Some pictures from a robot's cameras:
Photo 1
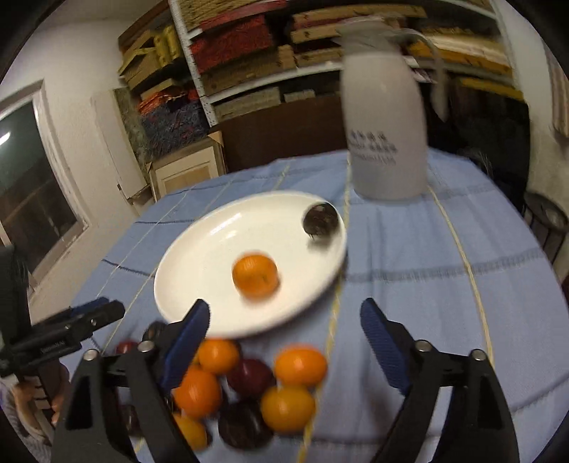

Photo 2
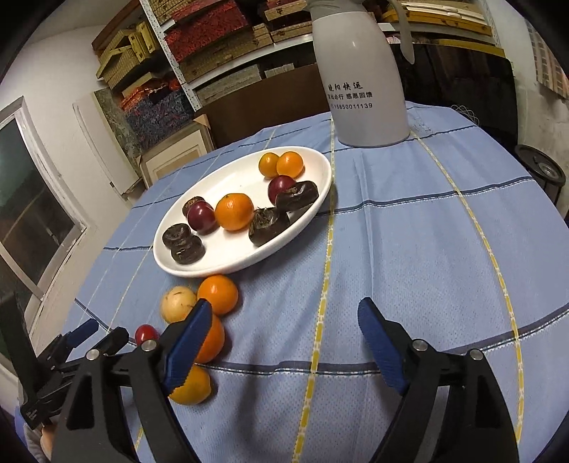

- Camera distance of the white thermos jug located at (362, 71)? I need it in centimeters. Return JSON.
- {"result_cm": 23.2}
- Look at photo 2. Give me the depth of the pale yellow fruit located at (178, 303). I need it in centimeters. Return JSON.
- {"result_cm": 18.3}
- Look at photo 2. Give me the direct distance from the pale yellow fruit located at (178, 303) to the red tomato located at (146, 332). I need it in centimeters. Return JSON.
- {"result_cm": 5.6}
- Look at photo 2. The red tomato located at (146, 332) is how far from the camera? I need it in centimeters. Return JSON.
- {"result_cm": 17.8}
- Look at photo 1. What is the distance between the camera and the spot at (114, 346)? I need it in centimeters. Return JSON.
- {"result_cm": 22.4}
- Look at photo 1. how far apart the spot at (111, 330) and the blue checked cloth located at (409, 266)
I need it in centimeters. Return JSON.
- {"result_cm": 43.7}
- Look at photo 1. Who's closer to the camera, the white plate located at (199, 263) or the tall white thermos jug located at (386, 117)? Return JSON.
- {"result": "tall white thermos jug"}
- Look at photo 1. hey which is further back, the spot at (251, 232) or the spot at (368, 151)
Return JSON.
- {"result": "spot at (251, 232)"}
